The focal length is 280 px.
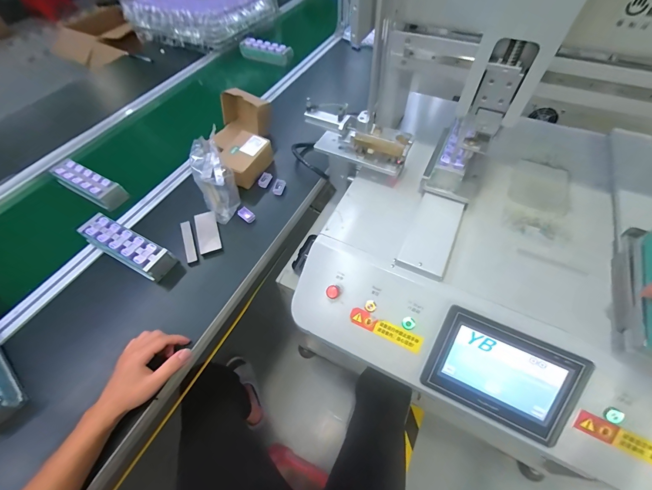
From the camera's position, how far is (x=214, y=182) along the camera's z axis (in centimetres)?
53.6

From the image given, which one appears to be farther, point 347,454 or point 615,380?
point 347,454

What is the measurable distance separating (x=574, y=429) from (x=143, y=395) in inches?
24.68

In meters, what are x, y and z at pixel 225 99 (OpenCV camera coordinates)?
(-0.263, -0.381, 0.742)

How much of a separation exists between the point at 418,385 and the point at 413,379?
0.010m

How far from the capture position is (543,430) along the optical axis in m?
0.423

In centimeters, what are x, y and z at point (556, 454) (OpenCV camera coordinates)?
(34.7, 31.5, 42.6)

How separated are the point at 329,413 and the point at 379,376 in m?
0.520

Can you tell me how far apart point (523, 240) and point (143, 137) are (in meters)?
1.119

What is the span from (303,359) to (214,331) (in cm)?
69.4

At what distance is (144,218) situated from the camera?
633 mm

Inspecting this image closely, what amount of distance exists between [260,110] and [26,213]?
610mm

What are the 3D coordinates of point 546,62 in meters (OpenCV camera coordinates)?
(0.275, -0.228, 0.354)

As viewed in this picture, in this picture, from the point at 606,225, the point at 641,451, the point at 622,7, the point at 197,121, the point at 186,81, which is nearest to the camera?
the point at 622,7

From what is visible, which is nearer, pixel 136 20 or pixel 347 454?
pixel 347 454

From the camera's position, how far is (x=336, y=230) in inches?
21.56

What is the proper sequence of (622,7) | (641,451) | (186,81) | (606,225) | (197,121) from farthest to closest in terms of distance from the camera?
(197,121) > (186,81) > (606,225) > (641,451) > (622,7)

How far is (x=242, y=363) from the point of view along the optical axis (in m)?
1.114

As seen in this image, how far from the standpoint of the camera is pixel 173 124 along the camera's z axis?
1026mm

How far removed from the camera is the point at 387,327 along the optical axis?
0.498 m

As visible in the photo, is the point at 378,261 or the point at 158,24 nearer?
the point at 378,261

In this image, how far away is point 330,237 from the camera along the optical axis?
21.21 inches

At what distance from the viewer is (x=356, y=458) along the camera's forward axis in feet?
1.767
